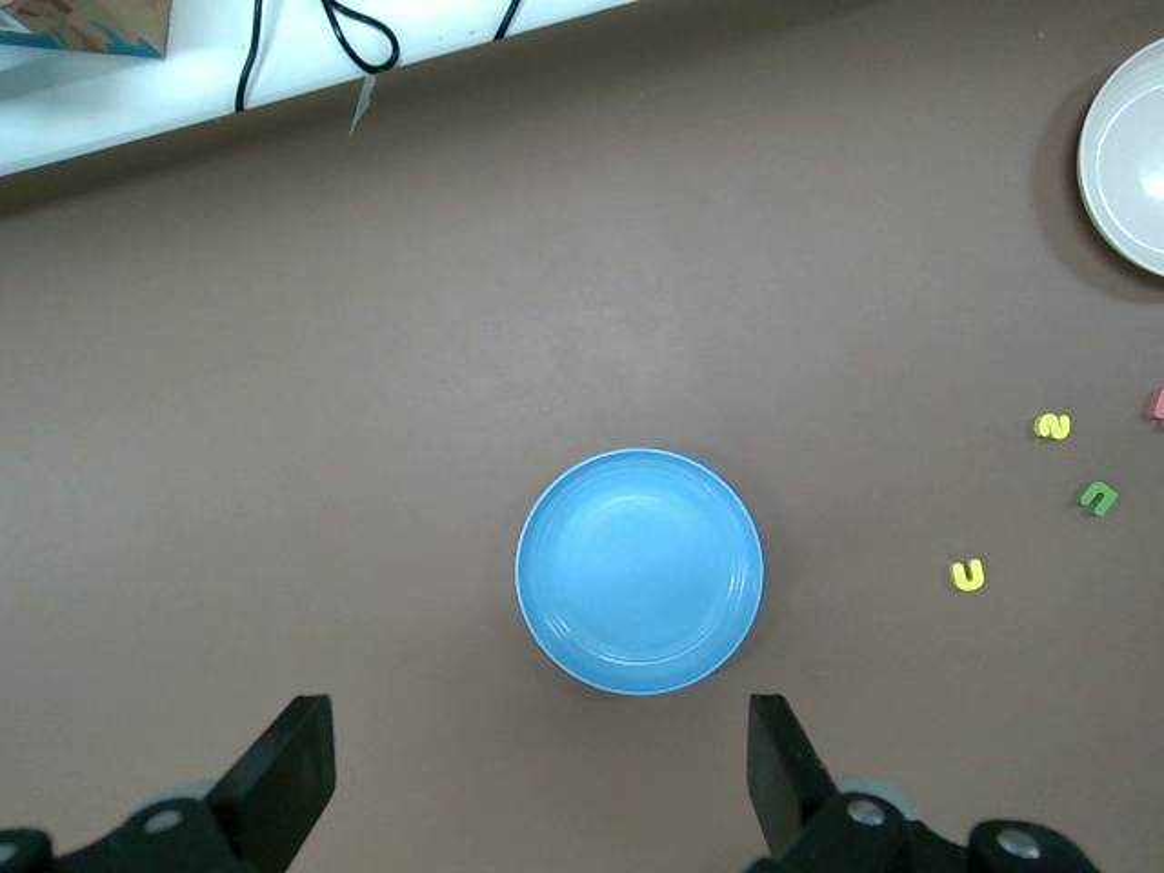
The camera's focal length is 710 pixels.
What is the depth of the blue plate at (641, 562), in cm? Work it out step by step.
Real size ≈ 19.6 cm
Edges: (515, 571), (762, 571)
Size in the image = 762 - 515 = 247 px
Distance = focal length · real size / size in the image = 710 · 19.6 / 247 = 56.3 cm
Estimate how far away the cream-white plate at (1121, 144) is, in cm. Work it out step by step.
Real size ≈ 14.9 cm
Edges: (1121, 66), (1121, 253)
Size in the image = 253 - 66 = 187 px
Distance = focal length · real size / size in the image = 710 · 14.9 / 187 = 56.6 cm
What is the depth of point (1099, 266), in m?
0.570
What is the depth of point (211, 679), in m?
0.593
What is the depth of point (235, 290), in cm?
59.3
